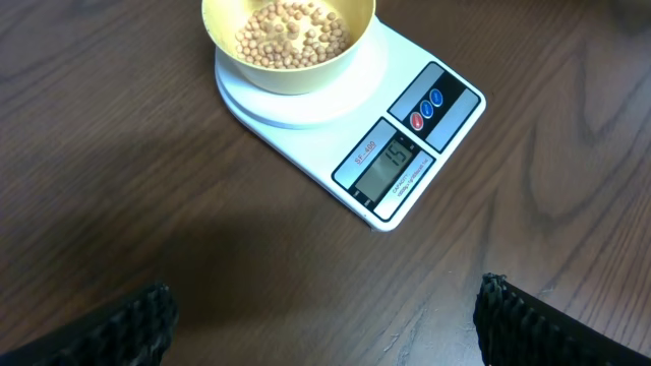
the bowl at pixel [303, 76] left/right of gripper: left
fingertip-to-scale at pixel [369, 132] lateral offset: right by 3.4 centimeters
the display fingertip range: 17.8 centimeters
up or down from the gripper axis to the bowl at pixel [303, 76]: up
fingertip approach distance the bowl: 15.5 centimeters
